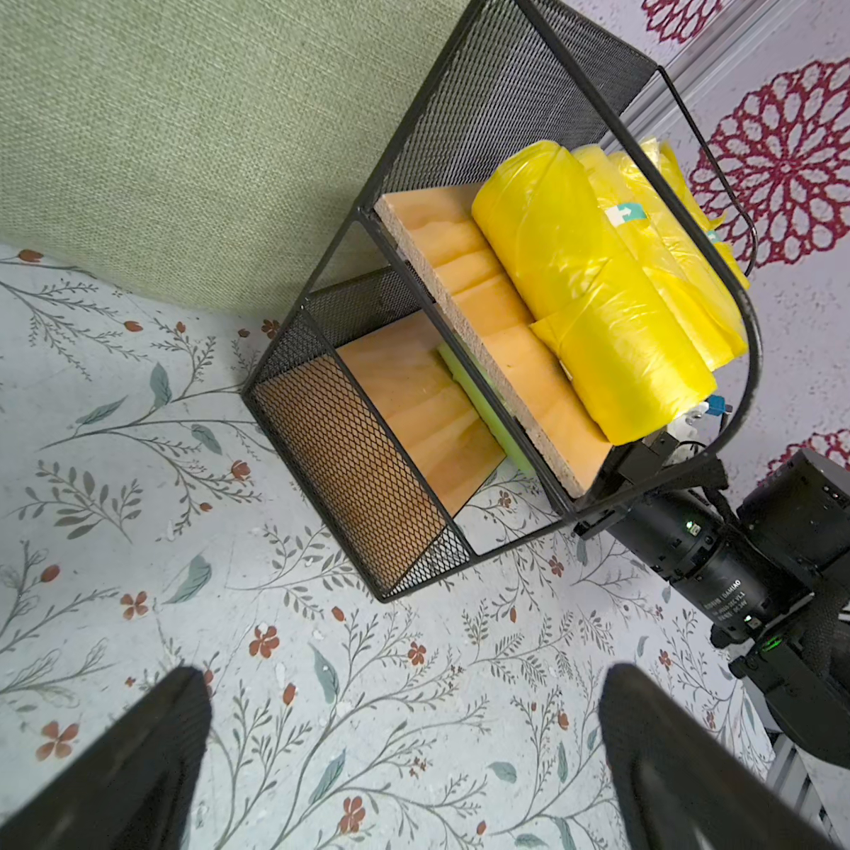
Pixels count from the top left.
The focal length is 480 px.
Operator: what correction lines the end effector up with the yellow roll near (608, 326)? horizontal and vertical
Robot: Right: 8.4 cm, up: 2.9 cm.
Operator: Looking down the gripper's axis, how far ahead of the tips is the yellow roll near (608, 326)?
Robot: 14.1 cm.
